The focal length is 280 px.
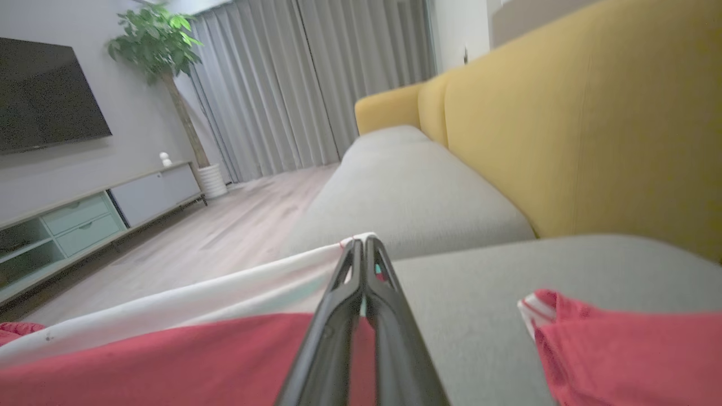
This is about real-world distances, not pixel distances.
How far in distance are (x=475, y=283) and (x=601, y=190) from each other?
1.001ft

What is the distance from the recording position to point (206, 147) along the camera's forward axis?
3.42 meters

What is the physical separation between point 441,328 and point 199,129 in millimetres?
3927

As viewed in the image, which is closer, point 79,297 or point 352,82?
point 79,297

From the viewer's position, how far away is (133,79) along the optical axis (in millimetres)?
2623

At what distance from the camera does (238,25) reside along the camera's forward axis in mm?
3140

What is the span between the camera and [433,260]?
41.0 centimetres

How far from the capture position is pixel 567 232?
494 millimetres

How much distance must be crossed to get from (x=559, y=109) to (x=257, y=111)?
12.151ft

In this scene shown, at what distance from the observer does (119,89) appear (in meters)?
2.46

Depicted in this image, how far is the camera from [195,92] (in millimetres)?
3424

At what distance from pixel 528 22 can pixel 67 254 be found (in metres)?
2.72

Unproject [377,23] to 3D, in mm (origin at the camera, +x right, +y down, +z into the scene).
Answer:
(179, -2246, 3045)

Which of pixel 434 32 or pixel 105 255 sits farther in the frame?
pixel 434 32

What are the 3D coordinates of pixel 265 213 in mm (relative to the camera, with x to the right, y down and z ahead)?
(-748, -95, 2171)

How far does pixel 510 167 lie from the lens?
0.65m

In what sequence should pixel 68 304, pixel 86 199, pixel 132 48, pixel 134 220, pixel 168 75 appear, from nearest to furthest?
pixel 68 304 → pixel 86 199 → pixel 134 220 → pixel 132 48 → pixel 168 75
